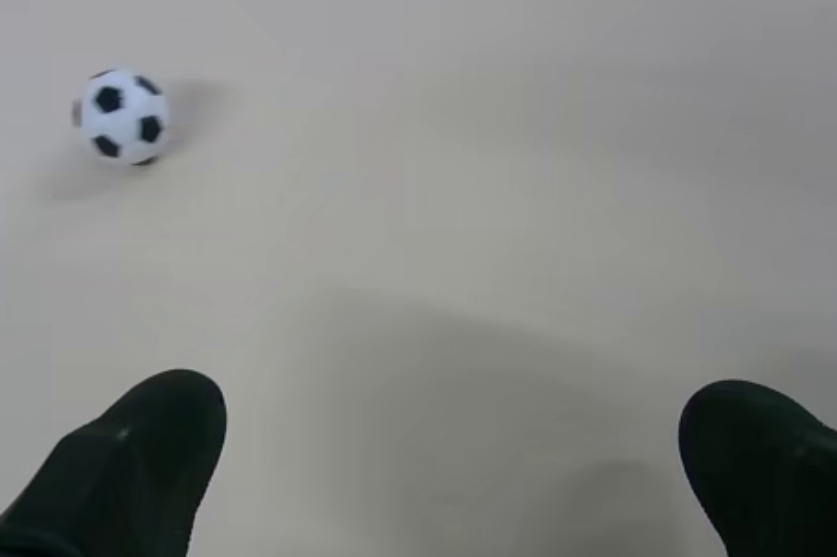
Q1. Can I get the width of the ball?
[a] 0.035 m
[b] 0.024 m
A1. [b] 0.024 m

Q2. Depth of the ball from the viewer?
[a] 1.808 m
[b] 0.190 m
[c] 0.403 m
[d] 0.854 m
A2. [b] 0.190 m

